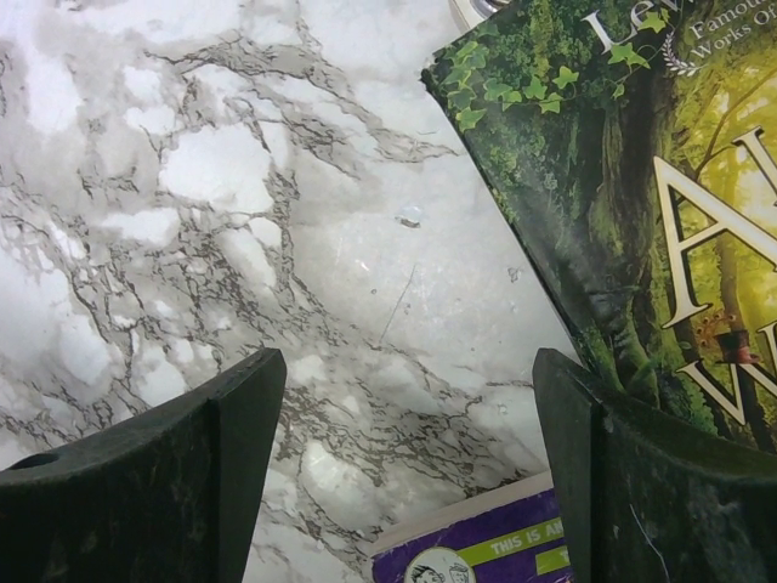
Which side would I find the purple book on relative to my fingers, left or right? Tell me briefly.
Right!
Quick one: depth of the purple book (mm)? Tell me briefly.
169 mm from the camera.
